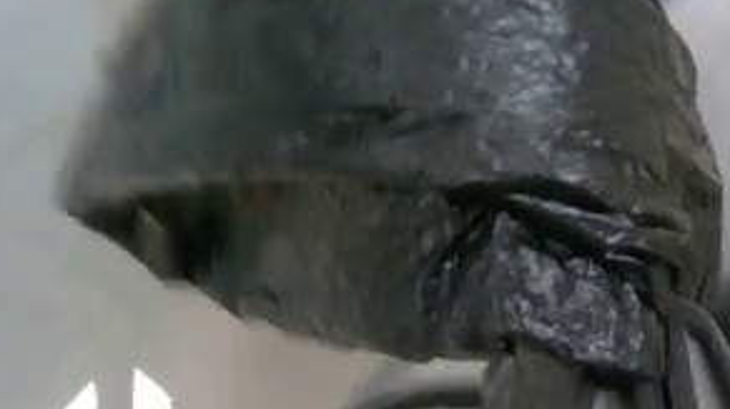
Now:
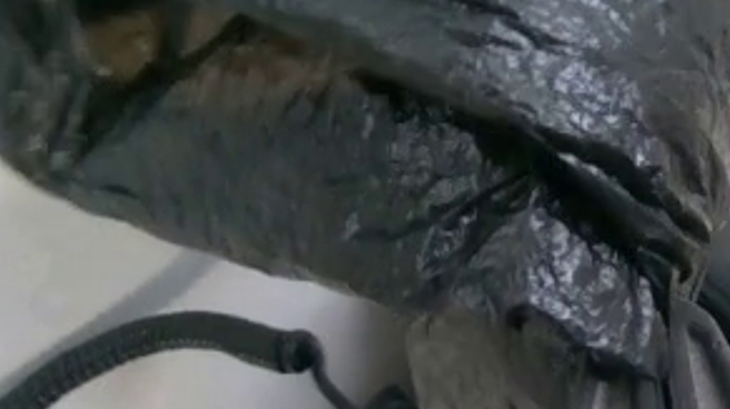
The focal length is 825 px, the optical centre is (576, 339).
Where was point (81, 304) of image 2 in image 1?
[330, 401]
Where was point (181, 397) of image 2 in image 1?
out of view
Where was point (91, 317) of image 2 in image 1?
out of view
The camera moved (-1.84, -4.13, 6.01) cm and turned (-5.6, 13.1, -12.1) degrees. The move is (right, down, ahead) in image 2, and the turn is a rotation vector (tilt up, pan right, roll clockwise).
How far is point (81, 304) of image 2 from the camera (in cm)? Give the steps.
Match in image 1: (330, 401)
Lens distortion: small
With the camera's turn undone = (330, 401) rotated by (5.6, -13.1, 12.1) degrees = (107, 243)
Disparity in y = 243 - 304 = -61 px
Pixels from centre = 243 - 339 = -96 px
Depth = (focal length * move down - pixels from centre * move ahead) / disparity = (825 * (-4.13) - (-96) * 6.01) / (-61) = (-3407.25 - (-576.96)) / (-61) = -2830.29 / (-61) = 46.4 cm
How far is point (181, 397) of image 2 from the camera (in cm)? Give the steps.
Match in image 1: out of view, so can't triangulate
Depth ≈ 54.1 cm
